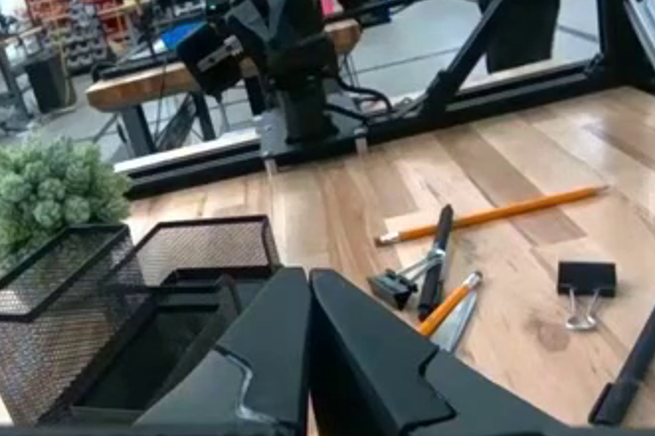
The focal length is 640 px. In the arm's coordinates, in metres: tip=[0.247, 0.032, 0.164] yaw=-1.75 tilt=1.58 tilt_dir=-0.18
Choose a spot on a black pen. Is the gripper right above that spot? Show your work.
Black pen: at (608, 411)
Spot straight below the gripper: below the image
Gap right in the image ~ 0.112 m
Gap up in the image ~ 0.152 m
Image right, in the arm's axes = (cos(yaw), sin(yaw)) = (cos(-1.75), sin(-1.75)) = (-0.178, -0.984)
Image up, in the arm's axes = (-sin(yaw), cos(yaw)) = (0.984, -0.178)
Move = gap right * image right + gap up * image up = 0.112 * (-0.178, -0.984) + 0.152 * (0.984, -0.178) = (0.130, -0.137) m
New position = tip + move = (0.247, 0.032) + (0.130, -0.137) = (0.377, -0.105) m
Distance to move = sqrt(0.130**2 + (-0.137)**2) = 0.189 m
Lined up (within 0.02 m)? 0.189 >= 0.02, so no
